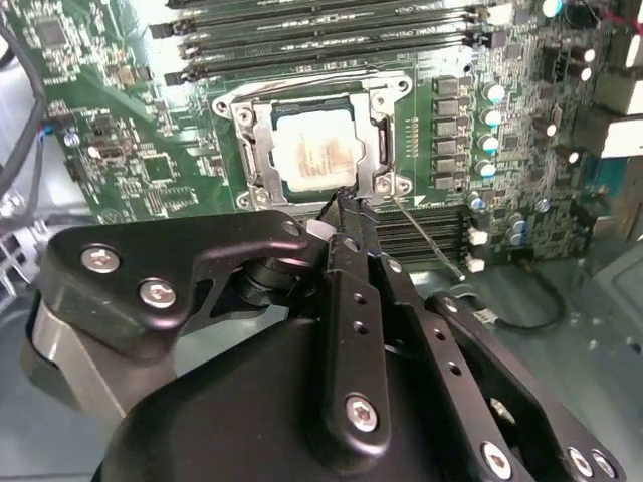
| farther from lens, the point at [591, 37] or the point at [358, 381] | The point at [591, 37]. |
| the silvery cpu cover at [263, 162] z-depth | 0.22 metres. |
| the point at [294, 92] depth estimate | 0.20 metres. |
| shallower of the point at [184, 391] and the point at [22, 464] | The point at [184, 391]. |
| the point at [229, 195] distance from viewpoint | 0.24 metres. |
